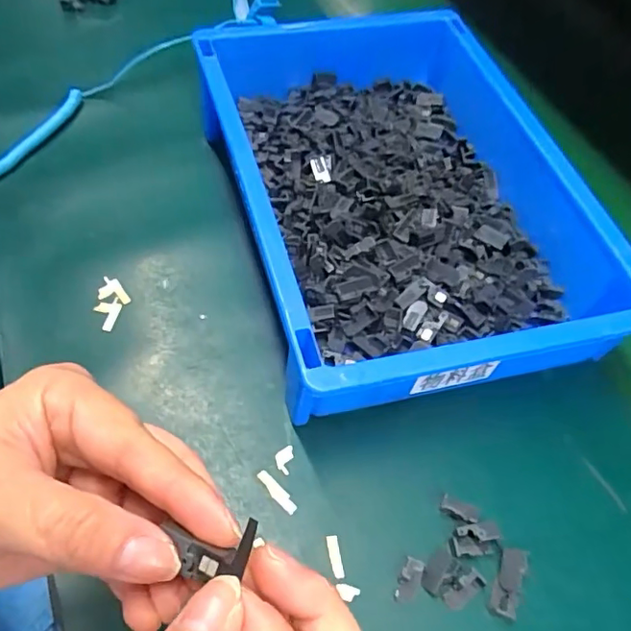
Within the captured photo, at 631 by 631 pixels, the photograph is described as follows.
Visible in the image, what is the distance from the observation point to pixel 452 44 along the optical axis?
1.537 ft

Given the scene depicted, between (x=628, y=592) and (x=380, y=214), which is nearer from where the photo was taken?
(x=628, y=592)

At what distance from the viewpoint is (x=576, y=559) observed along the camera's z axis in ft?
0.945

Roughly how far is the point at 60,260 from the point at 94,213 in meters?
0.051

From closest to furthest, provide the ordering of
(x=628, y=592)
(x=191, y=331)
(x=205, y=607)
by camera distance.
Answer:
(x=205, y=607), (x=628, y=592), (x=191, y=331)

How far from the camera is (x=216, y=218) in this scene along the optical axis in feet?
1.398

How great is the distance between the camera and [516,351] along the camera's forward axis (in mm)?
291

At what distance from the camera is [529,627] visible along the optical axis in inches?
10.50

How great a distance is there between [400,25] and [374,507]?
364mm

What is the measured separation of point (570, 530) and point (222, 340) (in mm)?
232

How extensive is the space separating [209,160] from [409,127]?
0.521 ft

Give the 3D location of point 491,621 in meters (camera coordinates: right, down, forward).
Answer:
(0.088, 0.154, 0.267)

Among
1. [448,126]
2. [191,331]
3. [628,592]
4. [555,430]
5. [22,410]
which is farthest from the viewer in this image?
[448,126]

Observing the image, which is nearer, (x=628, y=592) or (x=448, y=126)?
(x=628, y=592)

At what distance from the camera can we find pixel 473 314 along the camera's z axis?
0.357 metres

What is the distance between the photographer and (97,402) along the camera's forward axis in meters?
0.162

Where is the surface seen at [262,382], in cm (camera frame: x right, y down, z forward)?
(-3.4, 4.3, 34.3)

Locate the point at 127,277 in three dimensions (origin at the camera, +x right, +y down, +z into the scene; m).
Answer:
(-0.131, -0.025, 0.382)

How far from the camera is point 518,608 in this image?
27.0 centimetres

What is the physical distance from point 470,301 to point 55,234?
29.2 centimetres

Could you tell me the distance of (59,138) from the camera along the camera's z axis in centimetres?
45.1

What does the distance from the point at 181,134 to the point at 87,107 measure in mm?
84
